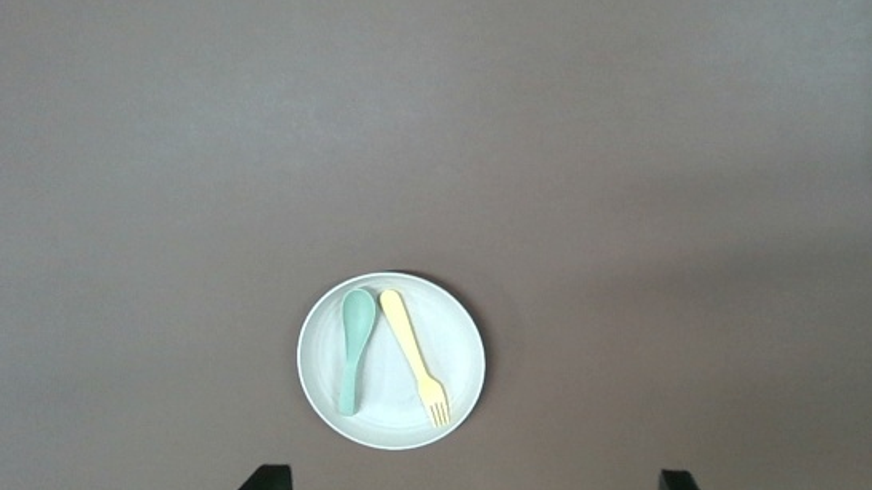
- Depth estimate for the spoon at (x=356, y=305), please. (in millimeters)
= 648
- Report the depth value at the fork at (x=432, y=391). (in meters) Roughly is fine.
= 0.68
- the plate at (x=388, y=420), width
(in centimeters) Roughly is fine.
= 20
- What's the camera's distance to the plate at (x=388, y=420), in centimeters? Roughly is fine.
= 69
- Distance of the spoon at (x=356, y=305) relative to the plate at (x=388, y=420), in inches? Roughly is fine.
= 5
